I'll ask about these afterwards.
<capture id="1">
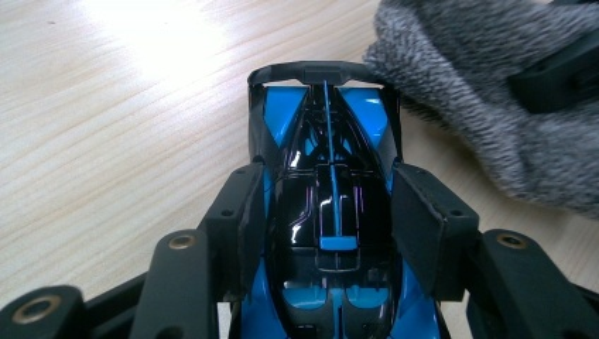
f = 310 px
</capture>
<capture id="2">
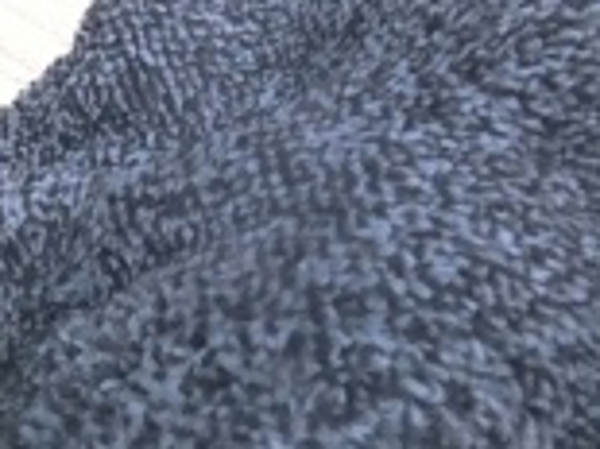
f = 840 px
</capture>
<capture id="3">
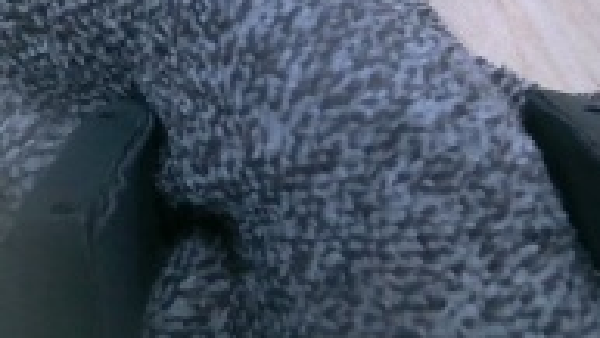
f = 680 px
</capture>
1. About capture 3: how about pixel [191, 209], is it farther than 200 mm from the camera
no
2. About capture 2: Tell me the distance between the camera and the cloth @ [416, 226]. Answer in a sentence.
It's 77 mm away.
